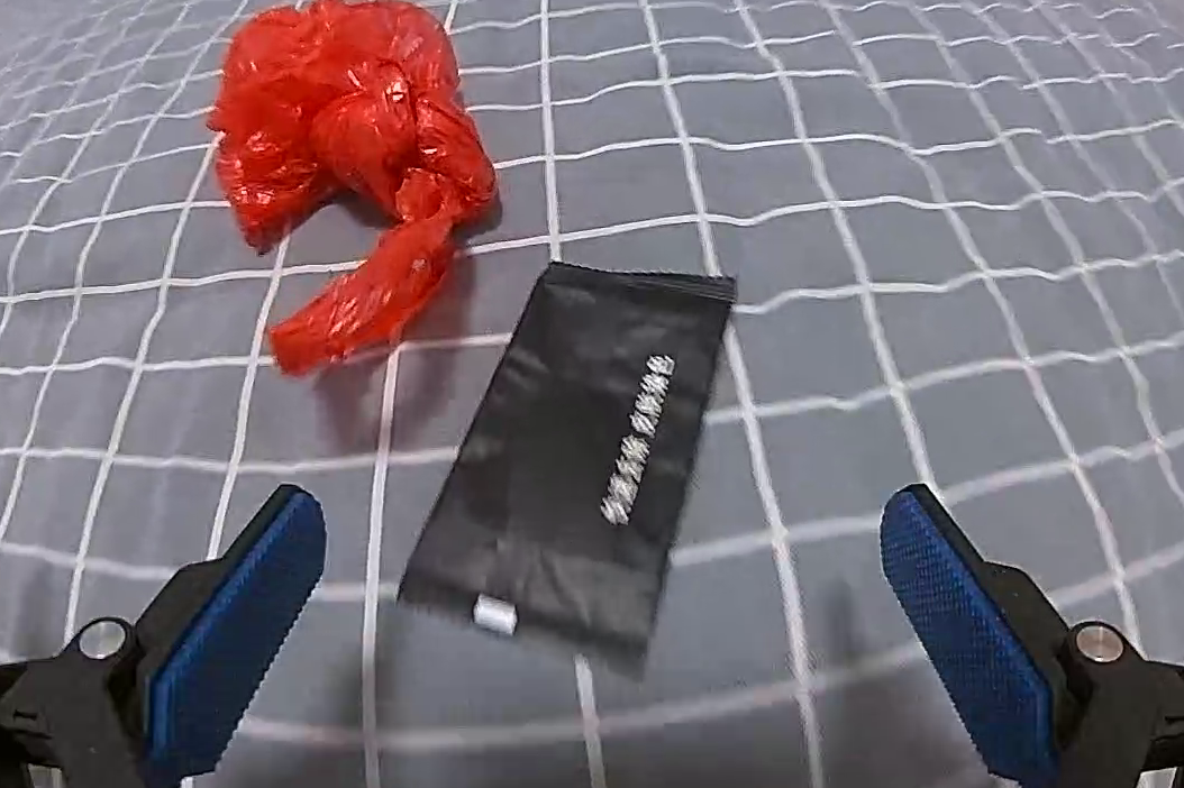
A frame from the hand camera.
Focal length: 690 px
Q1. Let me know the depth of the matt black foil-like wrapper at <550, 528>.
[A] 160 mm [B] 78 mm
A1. A

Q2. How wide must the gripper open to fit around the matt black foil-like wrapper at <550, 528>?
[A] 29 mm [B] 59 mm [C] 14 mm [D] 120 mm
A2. B

